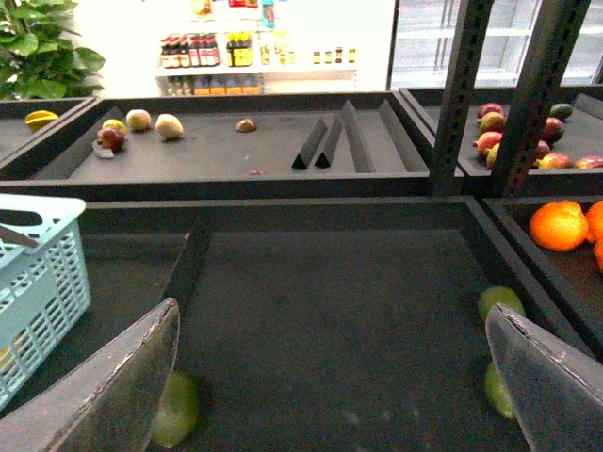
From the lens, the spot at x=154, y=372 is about 3.3 inches away.
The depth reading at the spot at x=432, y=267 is 28.9 inches.
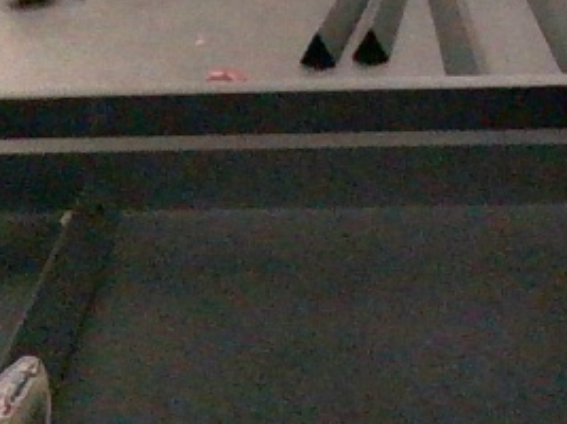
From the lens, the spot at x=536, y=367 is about 25.7 inches away.
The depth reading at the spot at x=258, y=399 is 25.4 inches.
